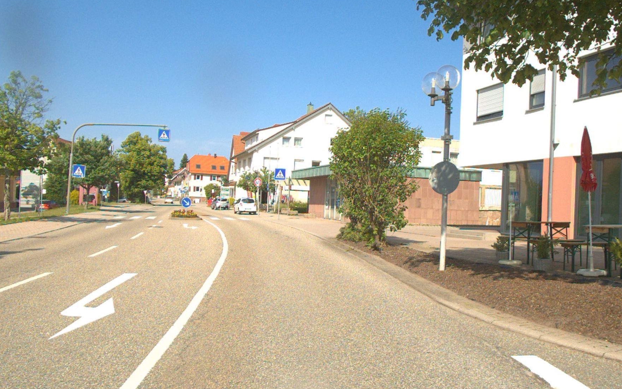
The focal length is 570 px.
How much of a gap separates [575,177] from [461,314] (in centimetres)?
1180

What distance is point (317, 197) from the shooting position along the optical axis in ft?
143

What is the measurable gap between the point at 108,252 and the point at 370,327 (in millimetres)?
9825

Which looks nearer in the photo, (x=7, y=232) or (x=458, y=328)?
(x=458, y=328)

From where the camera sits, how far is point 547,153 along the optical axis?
1855 cm

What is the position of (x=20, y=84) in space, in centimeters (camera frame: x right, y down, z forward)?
(-1335, -484, 2657)

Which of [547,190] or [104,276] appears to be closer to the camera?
[104,276]

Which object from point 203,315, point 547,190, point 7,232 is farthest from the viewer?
point 7,232

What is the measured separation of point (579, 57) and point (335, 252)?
862cm

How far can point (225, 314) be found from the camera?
7.28m

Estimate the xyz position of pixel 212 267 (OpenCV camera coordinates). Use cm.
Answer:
(-203, 145, 1187)

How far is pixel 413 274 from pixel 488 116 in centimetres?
1298

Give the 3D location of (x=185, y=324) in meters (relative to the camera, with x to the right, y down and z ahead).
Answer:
(-1.45, 1.44, 6.67)

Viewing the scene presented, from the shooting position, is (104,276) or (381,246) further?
(381,246)

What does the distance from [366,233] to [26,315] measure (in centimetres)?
1206

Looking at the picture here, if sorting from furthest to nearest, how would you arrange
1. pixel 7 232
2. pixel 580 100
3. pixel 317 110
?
1. pixel 317 110
2. pixel 7 232
3. pixel 580 100

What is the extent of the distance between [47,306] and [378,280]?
5472 millimetres

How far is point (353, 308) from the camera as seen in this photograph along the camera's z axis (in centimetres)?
785

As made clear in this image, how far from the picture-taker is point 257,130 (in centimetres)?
6925

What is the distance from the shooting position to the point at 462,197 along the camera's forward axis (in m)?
35.9

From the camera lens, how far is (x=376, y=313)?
7.51 metres

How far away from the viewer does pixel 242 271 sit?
11363 mm

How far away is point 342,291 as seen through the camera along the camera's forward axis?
30.2ft
